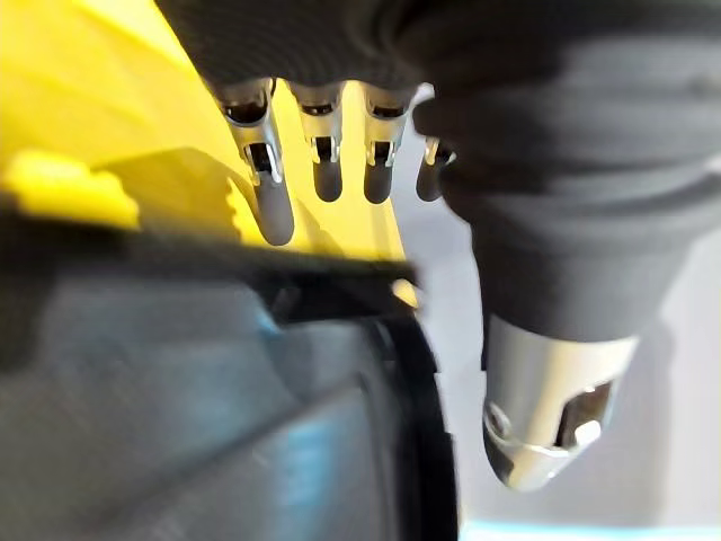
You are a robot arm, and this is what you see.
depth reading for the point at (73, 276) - 0.11 m
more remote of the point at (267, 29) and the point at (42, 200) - the point at (42, 200)
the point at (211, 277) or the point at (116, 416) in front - the point at (116, 416)
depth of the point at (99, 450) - 0.11 m
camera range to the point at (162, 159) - 0.13 m
